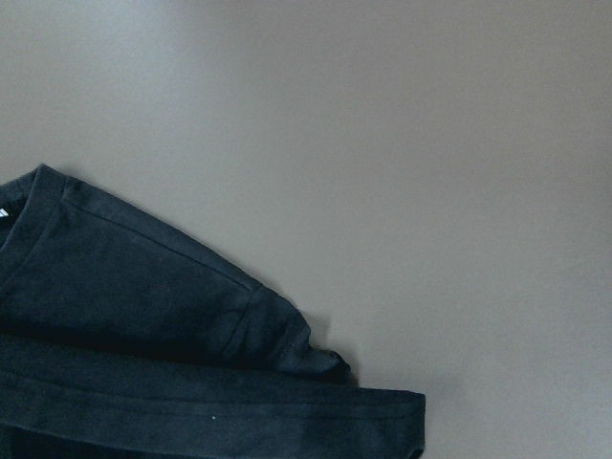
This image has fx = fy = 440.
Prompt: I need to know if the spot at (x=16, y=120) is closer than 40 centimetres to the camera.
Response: yes

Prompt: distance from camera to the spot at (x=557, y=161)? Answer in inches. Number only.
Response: 10.3

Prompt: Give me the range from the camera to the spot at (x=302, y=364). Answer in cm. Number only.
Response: 23.5

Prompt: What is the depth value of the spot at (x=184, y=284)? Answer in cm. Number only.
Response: 24.0

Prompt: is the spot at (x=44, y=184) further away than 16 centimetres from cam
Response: yes

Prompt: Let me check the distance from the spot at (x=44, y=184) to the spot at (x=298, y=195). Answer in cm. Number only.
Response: 14.6

